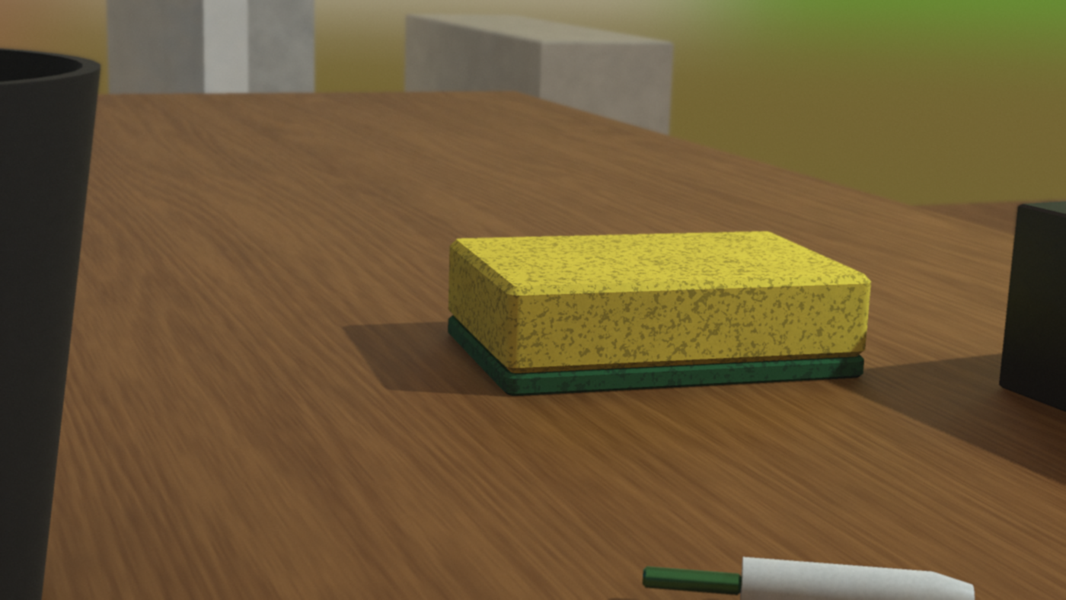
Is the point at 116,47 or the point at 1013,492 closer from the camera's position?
the point at 1013,492

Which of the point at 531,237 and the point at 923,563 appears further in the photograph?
the point at 531,237

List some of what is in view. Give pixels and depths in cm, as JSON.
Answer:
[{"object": "plug", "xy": [811, 582], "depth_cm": 28.4}]

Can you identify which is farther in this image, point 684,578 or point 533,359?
point 533,359

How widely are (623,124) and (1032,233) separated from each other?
1.970 ft

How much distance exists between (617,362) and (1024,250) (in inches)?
4.50

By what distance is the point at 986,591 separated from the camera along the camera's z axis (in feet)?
0.995

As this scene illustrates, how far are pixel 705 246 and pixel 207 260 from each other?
19.4 cm

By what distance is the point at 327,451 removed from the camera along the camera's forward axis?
37.1 cm

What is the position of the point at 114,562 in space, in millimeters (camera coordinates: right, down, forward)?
(-80, 50, 303)

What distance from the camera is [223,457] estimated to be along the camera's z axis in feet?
1.192

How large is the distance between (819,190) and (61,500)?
51.2 centimetres

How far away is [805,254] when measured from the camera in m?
0.467

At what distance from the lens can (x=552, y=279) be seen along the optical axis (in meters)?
0.423

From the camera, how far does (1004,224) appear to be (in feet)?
16.710

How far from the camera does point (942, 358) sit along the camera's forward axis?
472 mm

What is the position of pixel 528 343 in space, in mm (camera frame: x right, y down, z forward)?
(-1, 11, 415)

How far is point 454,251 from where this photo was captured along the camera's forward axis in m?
0.467
